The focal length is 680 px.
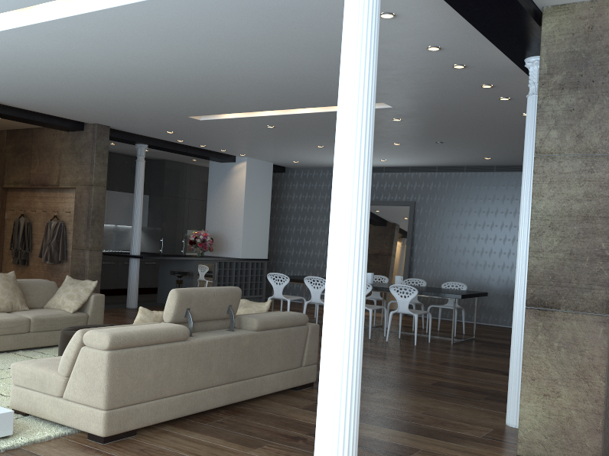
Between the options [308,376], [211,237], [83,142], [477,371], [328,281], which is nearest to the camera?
[328,281]

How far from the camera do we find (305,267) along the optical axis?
1501 centimetres

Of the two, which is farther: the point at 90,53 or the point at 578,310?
the point at 90,53

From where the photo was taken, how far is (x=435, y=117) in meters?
8.53

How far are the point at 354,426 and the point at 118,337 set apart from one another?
1983 millimetres

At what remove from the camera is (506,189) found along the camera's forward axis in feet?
41.8

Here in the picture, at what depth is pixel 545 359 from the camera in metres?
4.45

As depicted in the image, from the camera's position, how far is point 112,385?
166 inches

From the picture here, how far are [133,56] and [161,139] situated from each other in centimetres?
577

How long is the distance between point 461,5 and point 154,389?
3.20m

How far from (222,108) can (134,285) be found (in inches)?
175

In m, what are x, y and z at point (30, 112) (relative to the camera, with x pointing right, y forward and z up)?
(-4.00, 9.81, 1.69)

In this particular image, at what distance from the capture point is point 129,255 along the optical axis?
456 inches

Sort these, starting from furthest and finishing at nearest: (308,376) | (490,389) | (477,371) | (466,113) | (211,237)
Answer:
1. (211,237)
2. (466,113)
3. (477,371)
4. (490,389)
5. (308,376)

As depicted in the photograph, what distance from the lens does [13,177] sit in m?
11.6

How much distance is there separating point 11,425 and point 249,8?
10.6 ft

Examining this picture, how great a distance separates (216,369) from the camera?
5.08 metres

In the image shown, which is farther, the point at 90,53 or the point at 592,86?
the point at 90,53

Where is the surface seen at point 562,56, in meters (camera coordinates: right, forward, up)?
(1.68, 4.49, 1.11)

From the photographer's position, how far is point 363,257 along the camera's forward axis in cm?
286

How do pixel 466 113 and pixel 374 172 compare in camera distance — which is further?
pixel 374 172

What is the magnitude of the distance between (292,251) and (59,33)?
9.89 m

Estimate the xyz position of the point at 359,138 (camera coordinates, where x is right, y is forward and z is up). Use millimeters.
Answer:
(231, 2847, 373)
